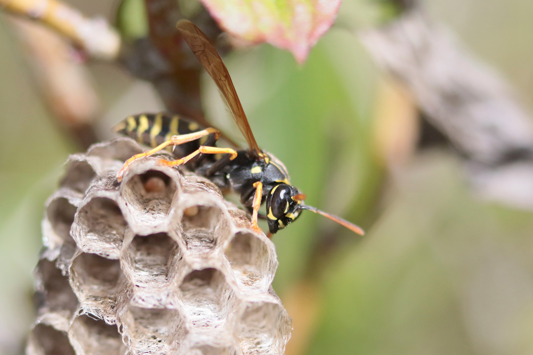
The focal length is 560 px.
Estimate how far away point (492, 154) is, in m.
0.062
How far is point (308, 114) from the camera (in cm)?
7.2
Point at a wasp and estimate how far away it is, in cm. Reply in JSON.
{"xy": [218, 160], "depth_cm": 5.2}
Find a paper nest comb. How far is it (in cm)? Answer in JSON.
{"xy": [150, 266], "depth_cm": 4.4}
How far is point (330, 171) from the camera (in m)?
0.069
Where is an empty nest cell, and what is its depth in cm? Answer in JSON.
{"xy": [153, 330], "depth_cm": 4.3}
